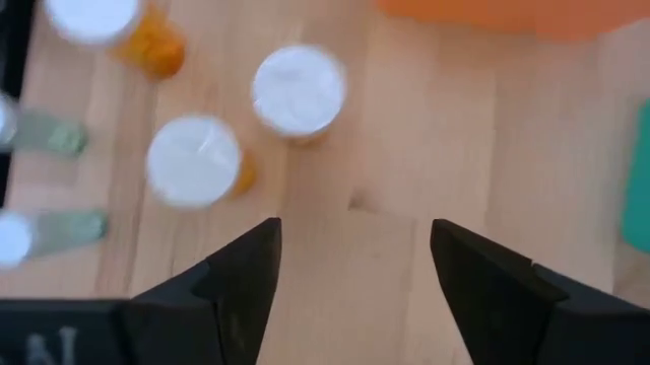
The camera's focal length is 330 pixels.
Query: What depth would a depth sensor at the camera report for the spot at (91, 156)?
Result: approximately 0.220 m
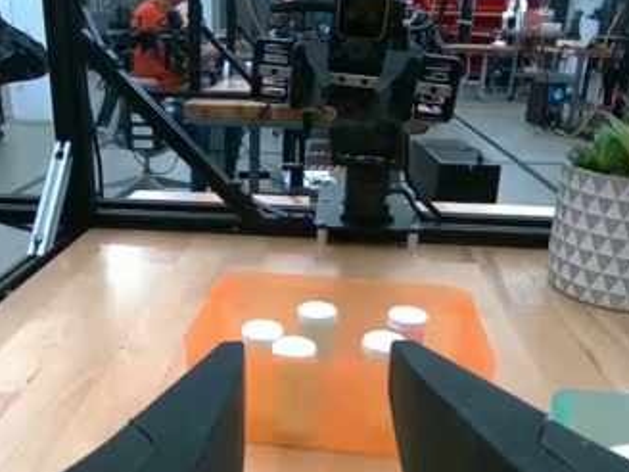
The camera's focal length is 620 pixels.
Query: What depth would a depth sensor at the camera report for the spot at (171, 204)?
Result: approximately 0.811 m
